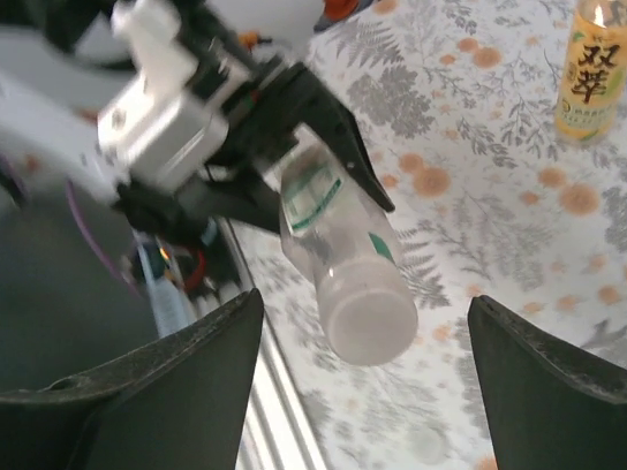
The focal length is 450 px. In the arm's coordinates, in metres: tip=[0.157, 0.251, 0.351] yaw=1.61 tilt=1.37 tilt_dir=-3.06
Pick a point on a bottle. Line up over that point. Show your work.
Bottle: pixel (612, 13)
Going straight down, the gripper lands at: (390, 341)
Offset right in the image ≈ 0.184 m
Offset up in the image ≈ 0.314 m
Image right, in the arm's axes = (cos(yaw), sin(yaw)) = (cos(1.61), sin(1.61)) = (-0.039, 0.999)
Image up, in the arm's axes = (-sin(yaw), cos(yaw)) = (-0.999, -0.039)
Move = offset right × image right + offset up × image up = 0.184 × (-0.039, 0.999) + 0.314 × (-0.999, -0.039) = (-0.321, 0.172) m
New position = tip + move = (0.157, 0.251) + (-0.321, 0.172) = (-0.164, 0.423) m
Length of the move = √((-0.321)² + 0.172²) = 0.364 m
Lined up to begin with (within 0.02 m)? 0.364 ≥ 0.02, so no
